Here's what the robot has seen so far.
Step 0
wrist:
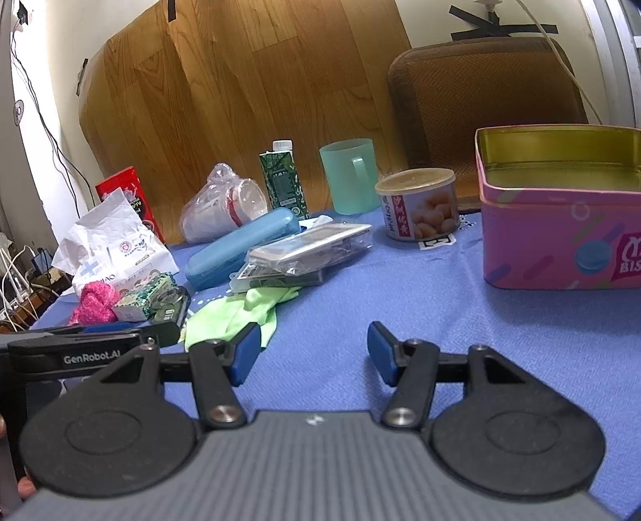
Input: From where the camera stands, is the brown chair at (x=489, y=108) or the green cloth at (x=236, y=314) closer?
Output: The green cloth is the nearer one.
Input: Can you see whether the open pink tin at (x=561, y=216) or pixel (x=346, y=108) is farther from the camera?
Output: Pixel (x=346, y=108), I'd say.
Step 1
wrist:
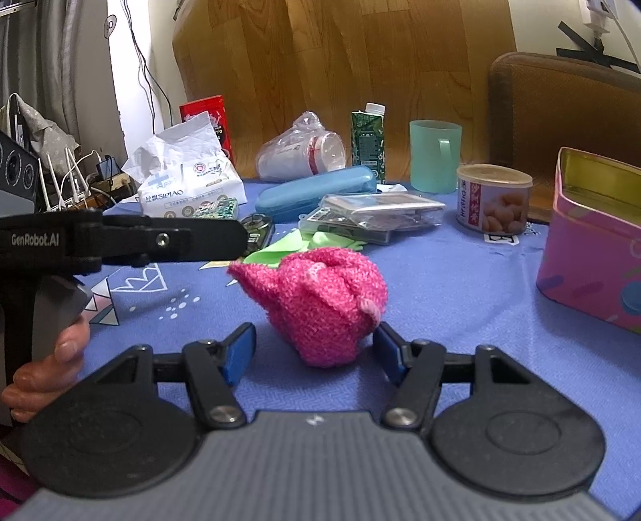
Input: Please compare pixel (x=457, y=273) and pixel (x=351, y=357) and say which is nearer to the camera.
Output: It's pixel (x=351, y=357).
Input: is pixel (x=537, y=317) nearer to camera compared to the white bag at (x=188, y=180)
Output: yes
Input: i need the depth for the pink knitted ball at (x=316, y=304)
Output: About 12.4 cm from the camera.
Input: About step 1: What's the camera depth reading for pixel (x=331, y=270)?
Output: The camera is 13.8 cm from pixel (x=331, y=270).
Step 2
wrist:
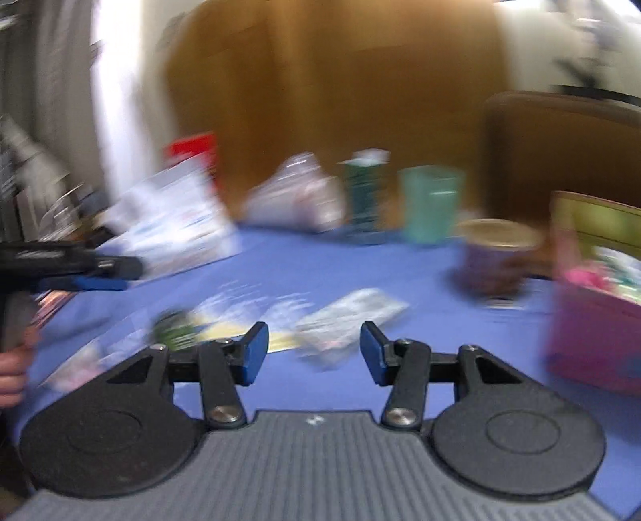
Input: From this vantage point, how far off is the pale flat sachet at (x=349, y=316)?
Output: It's about 24.2 cm away.
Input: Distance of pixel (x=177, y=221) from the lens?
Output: It's 39.1 cm away.
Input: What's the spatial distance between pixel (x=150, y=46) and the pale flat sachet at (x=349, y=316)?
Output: I'd say 88.5 cm.
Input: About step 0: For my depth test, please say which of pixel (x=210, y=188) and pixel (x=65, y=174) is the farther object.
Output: pixel (x=65, y=174)
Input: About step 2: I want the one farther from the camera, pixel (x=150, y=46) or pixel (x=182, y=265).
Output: That's pixel (x=150, y=46).
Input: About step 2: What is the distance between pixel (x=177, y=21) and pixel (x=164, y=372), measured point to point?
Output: roughly 83.5 cm
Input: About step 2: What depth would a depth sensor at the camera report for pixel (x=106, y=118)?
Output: Pixel (x=106, y=118) sits about 61.7 cm away.
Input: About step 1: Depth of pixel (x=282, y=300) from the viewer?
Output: Pixel (x=282, y=300) sits about 13.0 cm away.
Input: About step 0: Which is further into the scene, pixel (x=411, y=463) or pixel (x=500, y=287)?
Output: Pixel (x=500, y=287) is more distant.
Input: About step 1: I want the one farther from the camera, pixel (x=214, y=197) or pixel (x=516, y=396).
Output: The farther one is pixel (x=214, y=197).
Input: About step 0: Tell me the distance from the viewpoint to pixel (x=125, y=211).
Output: I'd estimate 38.3 cm.
